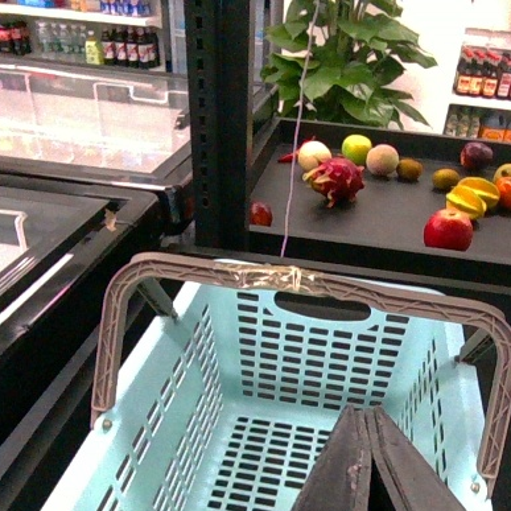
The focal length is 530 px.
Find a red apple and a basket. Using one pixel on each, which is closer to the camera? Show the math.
Red apple: at (449, 230), depth ≈ 104.9 cm
Basket: at (215, 419), depth ≈ 63.8 cm
Depths: 63.8 < 104.9
Closer to the camera: basket
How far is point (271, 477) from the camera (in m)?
0.598
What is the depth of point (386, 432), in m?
0.086
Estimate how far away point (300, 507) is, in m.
0.072
